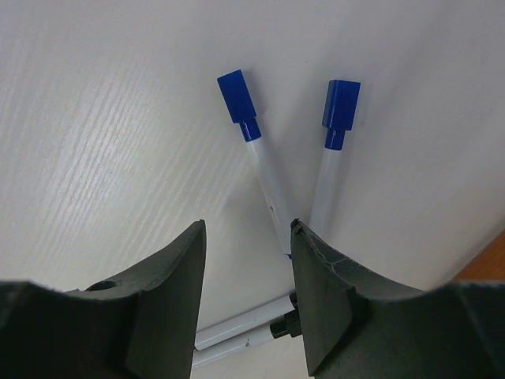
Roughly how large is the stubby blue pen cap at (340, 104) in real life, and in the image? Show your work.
True size ~ 2.3 cm
Edges: (337, 128), (345, 80)
Size in pixels = sqrt((345 - 337)**2 + (128 - 80)**2) = 49 px
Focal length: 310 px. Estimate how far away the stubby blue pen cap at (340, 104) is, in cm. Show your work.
Depth = focal length * true size / size in pixels = 310 * 2.3 / 49 = 14.6 cm
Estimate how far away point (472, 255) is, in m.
0.185
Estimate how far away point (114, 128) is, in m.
0.161
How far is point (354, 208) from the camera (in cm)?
17.5
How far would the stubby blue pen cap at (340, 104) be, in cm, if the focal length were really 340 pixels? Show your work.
Depth = focal length * true size / size in pixels = 340 * 2.3 / 49 = 16.0 cm
